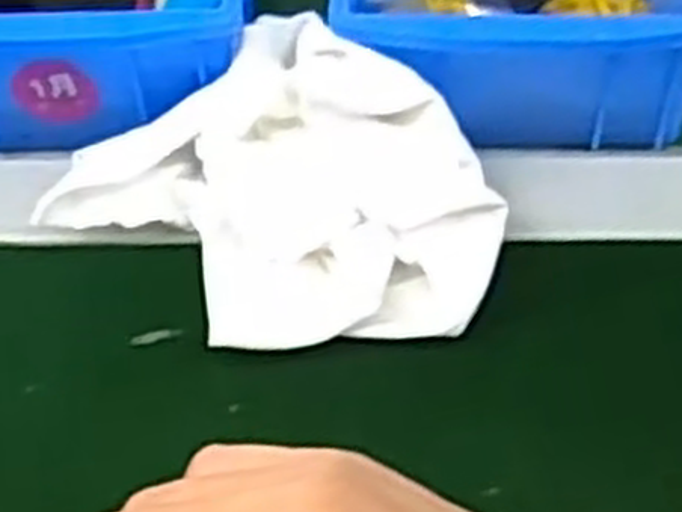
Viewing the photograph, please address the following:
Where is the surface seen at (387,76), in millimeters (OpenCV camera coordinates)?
(16, -60, 390)

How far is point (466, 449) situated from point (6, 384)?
0.465 feet

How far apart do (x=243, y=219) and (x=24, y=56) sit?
3.75 inches

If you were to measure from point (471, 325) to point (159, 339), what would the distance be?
99 mm

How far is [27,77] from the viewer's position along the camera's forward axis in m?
0.41

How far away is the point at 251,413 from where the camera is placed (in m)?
0.36

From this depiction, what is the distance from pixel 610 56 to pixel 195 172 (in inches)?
5.85

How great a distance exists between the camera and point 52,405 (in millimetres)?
366

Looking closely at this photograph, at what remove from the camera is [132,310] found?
1.267 feet

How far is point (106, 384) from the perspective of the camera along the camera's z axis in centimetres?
37.0

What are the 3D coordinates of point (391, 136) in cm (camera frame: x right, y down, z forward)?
(1.7, -4.0, 39.0)

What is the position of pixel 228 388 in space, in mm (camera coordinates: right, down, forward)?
(-34, 40, 366)

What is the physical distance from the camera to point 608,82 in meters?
0.40

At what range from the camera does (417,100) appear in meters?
0.39

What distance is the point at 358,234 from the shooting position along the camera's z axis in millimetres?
378

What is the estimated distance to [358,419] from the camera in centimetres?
35.8
